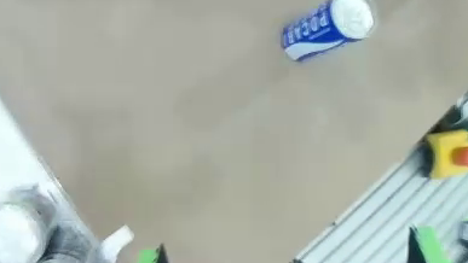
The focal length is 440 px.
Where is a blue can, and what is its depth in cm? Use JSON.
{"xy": [329, 23], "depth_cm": 42.4}
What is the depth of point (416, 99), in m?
0.60
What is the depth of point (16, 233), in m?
0.28
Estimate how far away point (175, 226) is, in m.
0.47
